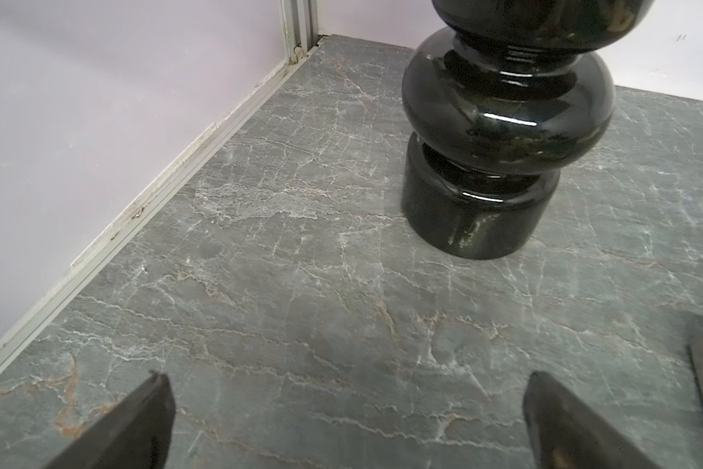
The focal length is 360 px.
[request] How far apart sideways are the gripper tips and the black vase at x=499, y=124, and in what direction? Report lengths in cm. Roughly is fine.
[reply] 7 cm to the right
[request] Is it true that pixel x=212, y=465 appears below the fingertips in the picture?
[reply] yes
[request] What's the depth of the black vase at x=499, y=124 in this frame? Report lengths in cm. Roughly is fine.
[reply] 16 cm
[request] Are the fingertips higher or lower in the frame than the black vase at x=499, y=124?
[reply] lower
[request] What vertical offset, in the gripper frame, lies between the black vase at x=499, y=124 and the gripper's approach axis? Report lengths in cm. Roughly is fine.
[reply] 4 cm up
